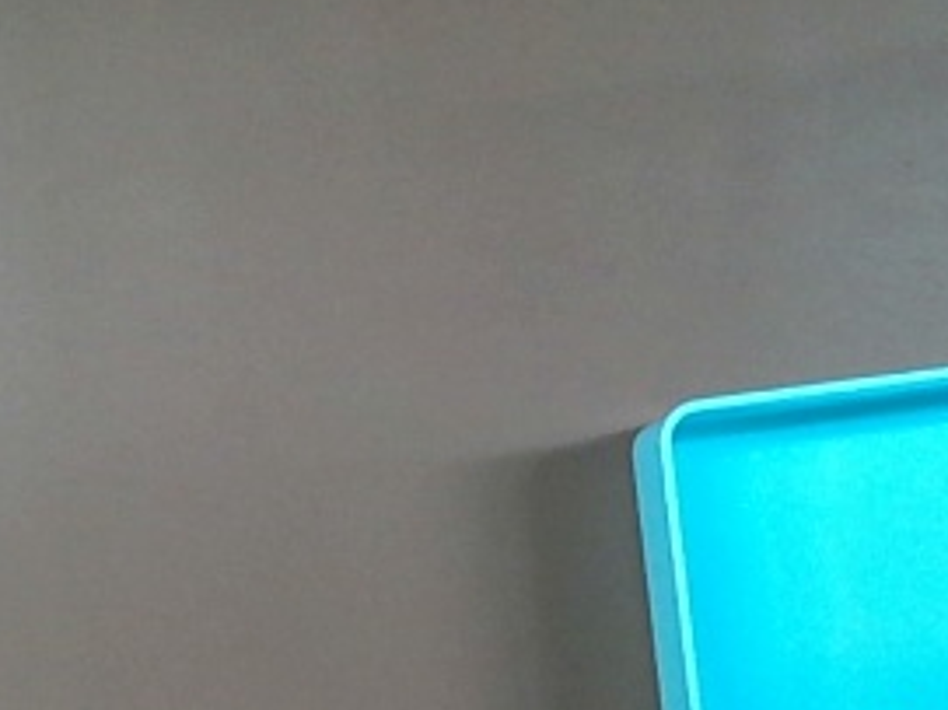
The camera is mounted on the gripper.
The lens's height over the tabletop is 23 inches.
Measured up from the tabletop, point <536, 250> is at 0 inches.
